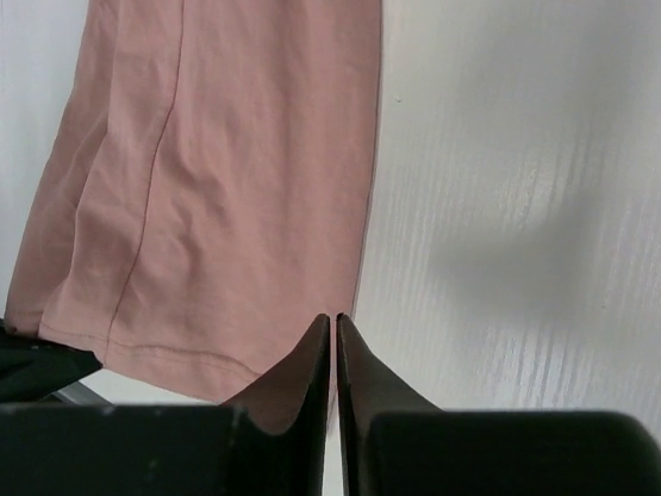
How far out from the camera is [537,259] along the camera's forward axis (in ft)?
0.583

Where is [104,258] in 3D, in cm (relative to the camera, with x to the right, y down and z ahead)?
(-14.0, 0.6, 28.7)

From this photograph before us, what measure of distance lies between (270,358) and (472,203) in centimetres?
12.9

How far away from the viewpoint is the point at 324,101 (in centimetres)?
20.8

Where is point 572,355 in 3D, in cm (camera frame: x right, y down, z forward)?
(9.3, 4.1, 17.5)

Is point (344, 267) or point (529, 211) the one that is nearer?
point (529, 211)

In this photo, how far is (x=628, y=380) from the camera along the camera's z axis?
166mm

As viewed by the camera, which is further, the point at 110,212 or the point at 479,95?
the point at 110,212

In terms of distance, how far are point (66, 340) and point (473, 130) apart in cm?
26.3

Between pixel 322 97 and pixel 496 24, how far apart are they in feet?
0.248

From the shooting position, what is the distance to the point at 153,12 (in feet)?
0.828

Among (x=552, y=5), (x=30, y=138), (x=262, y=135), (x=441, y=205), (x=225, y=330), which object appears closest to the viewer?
(x=552, y=5)

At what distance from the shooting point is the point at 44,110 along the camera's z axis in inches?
13.97

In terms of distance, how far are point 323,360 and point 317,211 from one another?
0.388ft

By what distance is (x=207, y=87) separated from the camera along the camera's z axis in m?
0.235

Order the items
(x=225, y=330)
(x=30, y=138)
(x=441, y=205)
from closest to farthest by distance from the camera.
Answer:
(x=441, y=205) < (x=225, y=330) < (x=30, y=138)

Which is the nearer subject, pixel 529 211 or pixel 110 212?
pixel 529 211

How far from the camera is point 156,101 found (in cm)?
25.7

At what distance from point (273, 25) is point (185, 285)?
0.143 metres

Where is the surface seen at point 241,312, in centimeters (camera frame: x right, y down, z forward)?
(-4.8, 3.4, 24.7)

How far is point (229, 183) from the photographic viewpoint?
23.4 centimetres

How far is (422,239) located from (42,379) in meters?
0.224

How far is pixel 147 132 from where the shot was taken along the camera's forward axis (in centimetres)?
26.4
